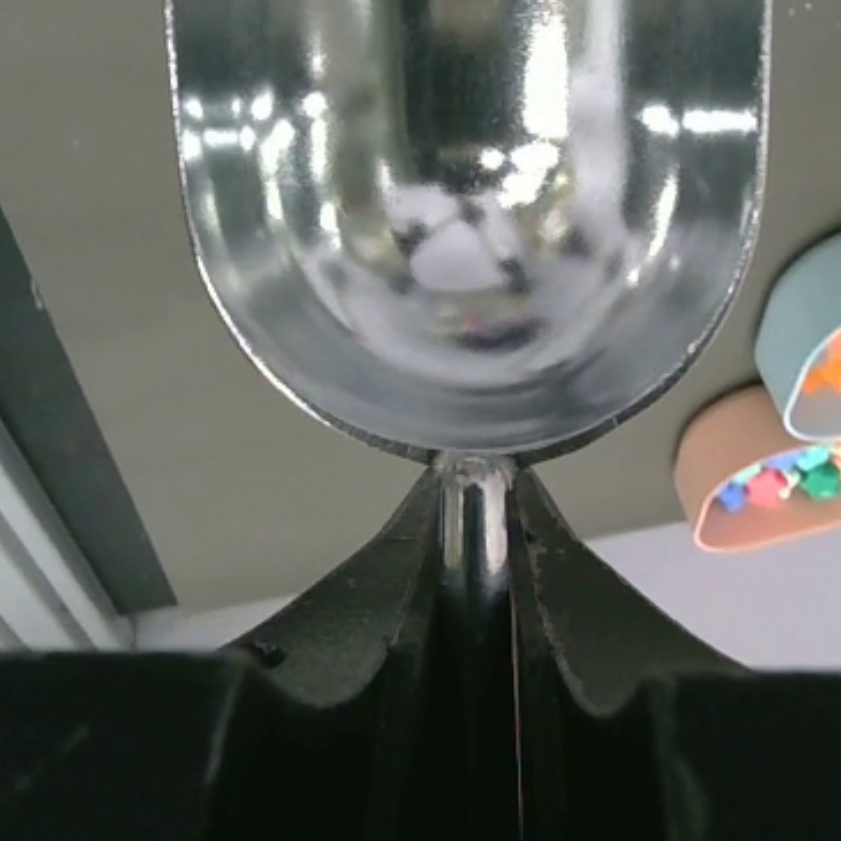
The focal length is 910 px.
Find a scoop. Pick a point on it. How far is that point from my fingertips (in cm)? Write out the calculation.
Where the fingertips would meet: at (479, 478), depth ≈ 14.9 cm
Scoop: at (468, 127), depth ≈ 9.9 cm
Forward = object depth − fingertip depth = 9.9 − 14.9 = -5.0 cm
Right of the fingertips ≈ 0.0 cm
Down from the fingertips ≈ -4.5 cm
Total distance = √(forward² + right² + down²) = √((-5.0)² + 0.0² + (-4.5)²) = 6.7 cm
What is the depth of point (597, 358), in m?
0.10
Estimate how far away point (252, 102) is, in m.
0.10
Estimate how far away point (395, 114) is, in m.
0.10
